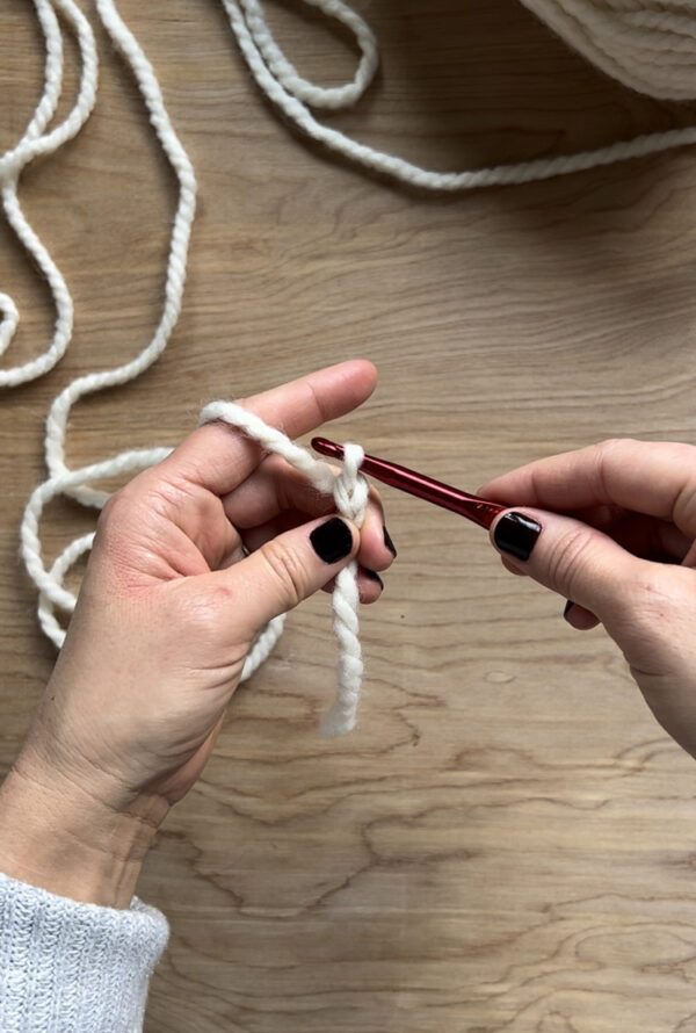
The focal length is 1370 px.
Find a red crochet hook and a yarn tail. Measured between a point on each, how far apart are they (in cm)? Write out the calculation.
Red crochet hook: at (419, 484), depth ≈ 42.8 cm
Yarn tail: at (347, 655), depth ≈ 42.3 cm
Offset in the image plane ≈ 5.8 cm
Depth offset = 42.8 - 42.3 = 0.5 cm
Total distance = sqrt(offset in the image plane^2 + depth offset^2) = sqrt(5.8^2 + 0.5^2) = 5.8 cm
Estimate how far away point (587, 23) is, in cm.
47.3
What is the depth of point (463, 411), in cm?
49.9
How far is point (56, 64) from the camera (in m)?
0.509
